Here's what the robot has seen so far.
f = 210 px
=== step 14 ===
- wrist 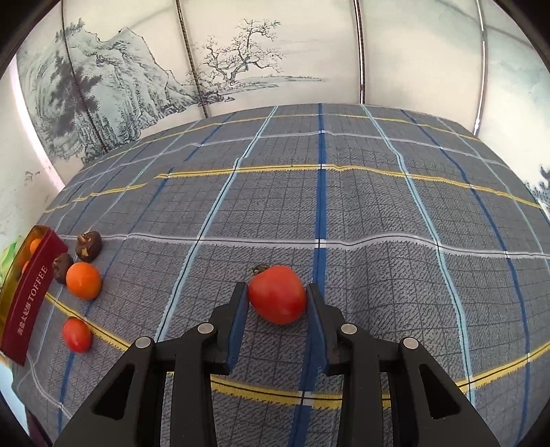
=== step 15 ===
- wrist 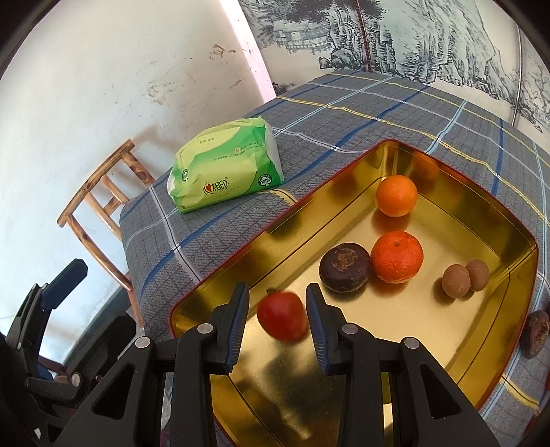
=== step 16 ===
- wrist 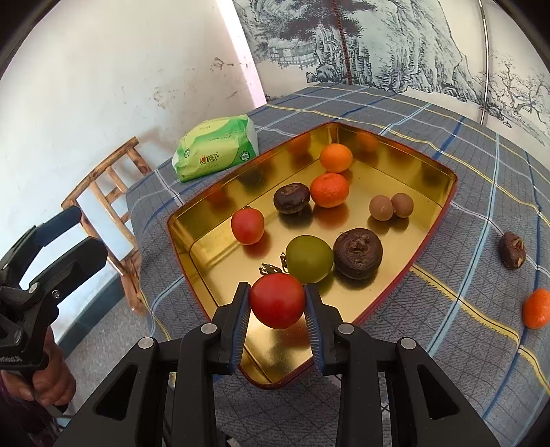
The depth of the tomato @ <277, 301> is 10.5 cm.
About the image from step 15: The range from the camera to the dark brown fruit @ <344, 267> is 13.6 cm.
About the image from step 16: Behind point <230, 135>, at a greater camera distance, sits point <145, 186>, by 8.3 cm.
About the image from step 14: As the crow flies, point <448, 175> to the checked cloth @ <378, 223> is 15.7 cm.
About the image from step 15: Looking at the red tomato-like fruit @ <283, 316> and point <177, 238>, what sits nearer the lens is the red tomato-like fruit @ <283, 316>.
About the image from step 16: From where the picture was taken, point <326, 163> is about 23.3 cm away.
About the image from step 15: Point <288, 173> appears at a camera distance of 24.3 cm.
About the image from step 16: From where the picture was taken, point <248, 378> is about 8.9 cm away.
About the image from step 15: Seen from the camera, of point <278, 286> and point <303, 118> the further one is point <303, 118>.
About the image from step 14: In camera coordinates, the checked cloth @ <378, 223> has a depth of 16.5 cm.
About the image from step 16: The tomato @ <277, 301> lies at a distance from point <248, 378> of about 4.4 cm.
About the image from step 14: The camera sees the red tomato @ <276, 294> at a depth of 10.8 cm.
